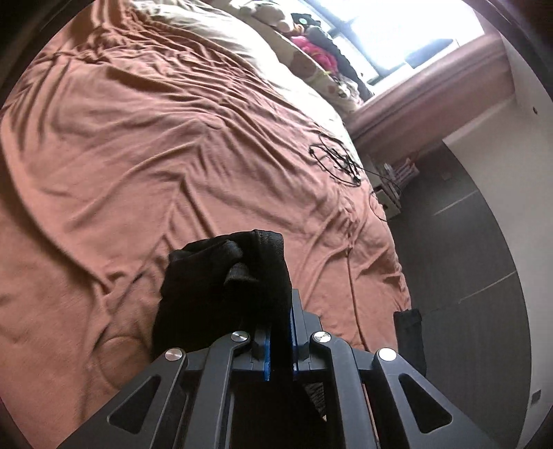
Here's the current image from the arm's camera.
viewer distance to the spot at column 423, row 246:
136.9 centimeters
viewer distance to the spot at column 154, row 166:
22.7 centimeters
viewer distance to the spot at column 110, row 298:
14.0 centimeters
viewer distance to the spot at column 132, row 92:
22.3 centimeters
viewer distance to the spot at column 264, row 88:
55.3 centimeters
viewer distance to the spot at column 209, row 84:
37.4 centimeters
